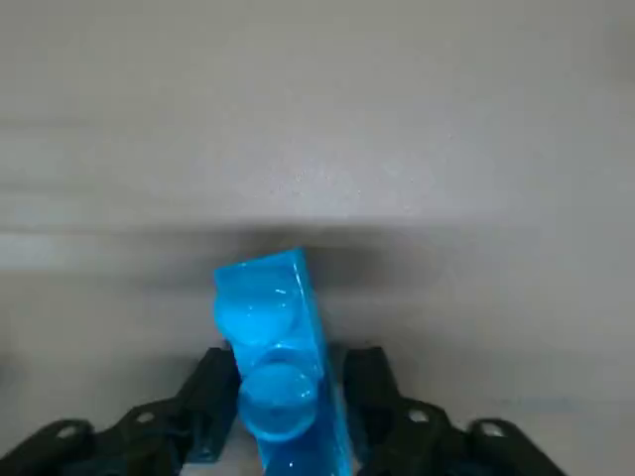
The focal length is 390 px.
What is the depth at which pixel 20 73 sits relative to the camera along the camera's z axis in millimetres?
180

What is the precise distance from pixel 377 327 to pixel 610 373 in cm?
11.0

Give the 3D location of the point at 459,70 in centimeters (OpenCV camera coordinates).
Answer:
(6.4, -7.9, 17.5)

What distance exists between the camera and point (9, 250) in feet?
0.598

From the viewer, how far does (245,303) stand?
0.127 m

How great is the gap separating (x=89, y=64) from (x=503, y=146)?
196mm

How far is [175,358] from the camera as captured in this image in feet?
0.597

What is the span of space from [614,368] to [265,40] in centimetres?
22.2

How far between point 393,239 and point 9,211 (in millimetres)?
183

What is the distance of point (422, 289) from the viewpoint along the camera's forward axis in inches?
7.00

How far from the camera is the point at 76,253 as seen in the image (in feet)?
0.596

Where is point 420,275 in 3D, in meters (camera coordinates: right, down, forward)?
(0.046, 0.015, 0.178)

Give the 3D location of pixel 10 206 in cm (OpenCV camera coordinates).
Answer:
(-14.8, -1.7, 18.2)

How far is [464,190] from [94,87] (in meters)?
0.180

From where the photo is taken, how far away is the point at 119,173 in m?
0.180

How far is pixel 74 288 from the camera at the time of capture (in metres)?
0.182

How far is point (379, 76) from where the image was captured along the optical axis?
17.6 cm

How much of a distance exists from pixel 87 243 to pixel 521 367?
0.212 metres
